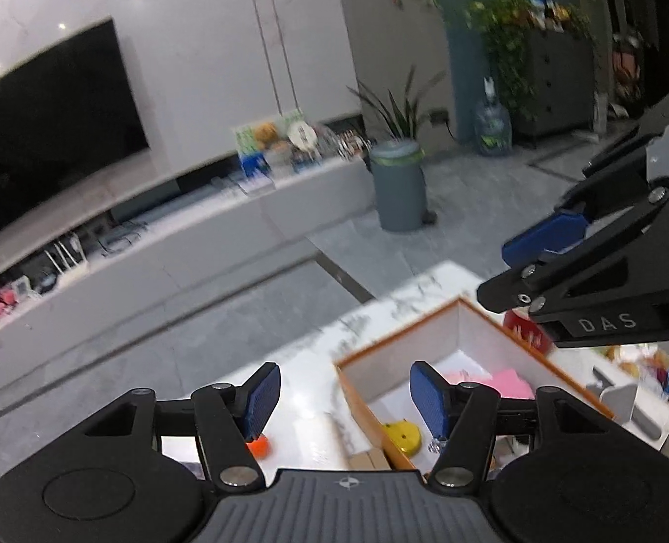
Query: what depth is the white box at (484, 349) at
(Unit: centimeters)
Result: 49
Query: What distance separates the white box at (484, 349) from the spot at (271, 56), in centimeters?
Result: 172
Query: Distance of the spot at (632, 81) from the lens, in centimeters?
Result: 287
Query: How far is the spot at (632, 81) to the spot at (610, 55), in centimeters?
Result: 53
Query: Say the depth of the spot at (465, 153). (Unit: centimeters)
Result: 241
Query: Please report the distance between the lens and the spot at (111, 60). (Unit: centimeters)
Result: 118
